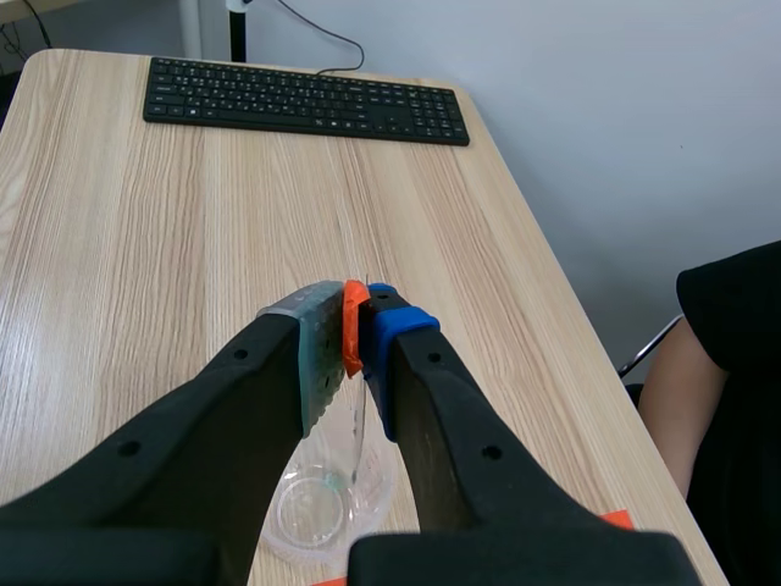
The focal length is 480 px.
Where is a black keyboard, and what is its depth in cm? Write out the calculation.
Pixel: (188, 92)
Opposite edges: (146, 89), (461, 116)
Apparent span = √((461 − 146)² + (116 − 89)²) = 316 px
True span ≈ 41.8 cm
Depth = focal length × true span / apparent span = 480 × 41.8 / 316 = 63.5 cm
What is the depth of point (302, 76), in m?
0.669
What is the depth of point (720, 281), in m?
0.547
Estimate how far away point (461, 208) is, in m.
0.595
